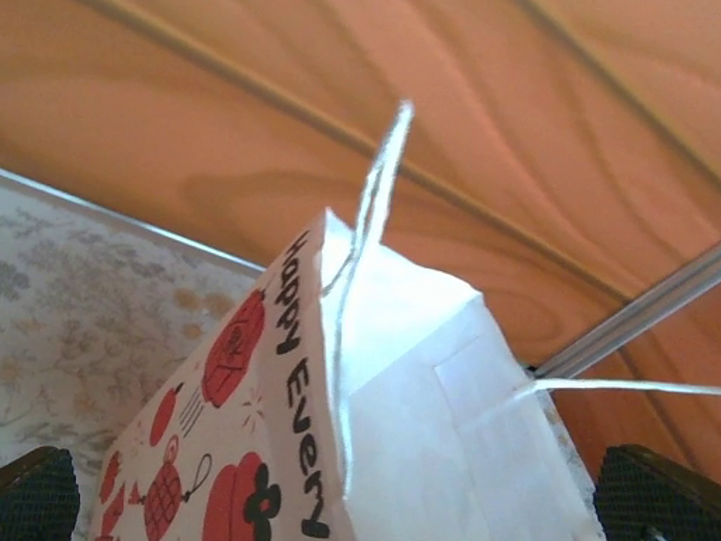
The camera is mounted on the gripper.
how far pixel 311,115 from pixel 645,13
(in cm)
34.1 cm
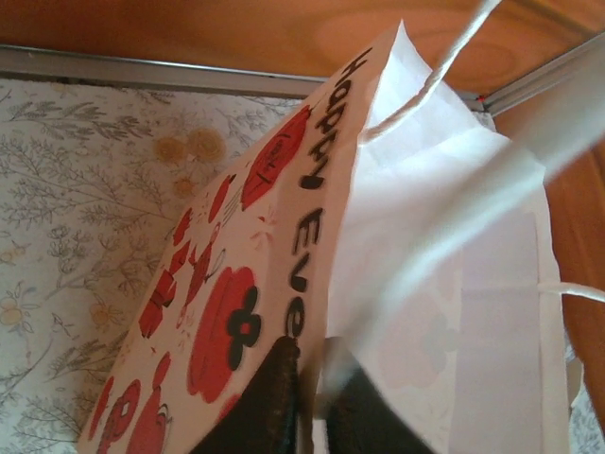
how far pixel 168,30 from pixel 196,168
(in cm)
13.8 cm
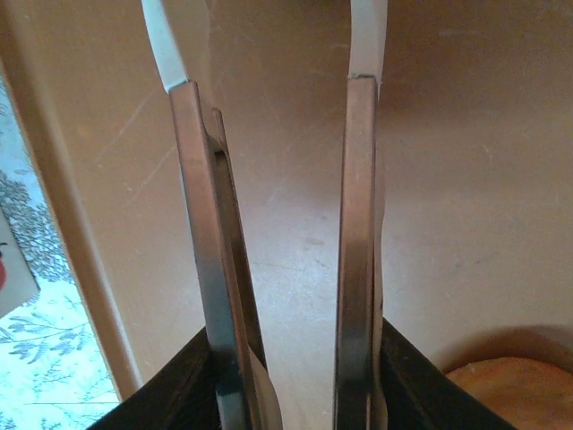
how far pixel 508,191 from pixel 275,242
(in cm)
10.5 cm
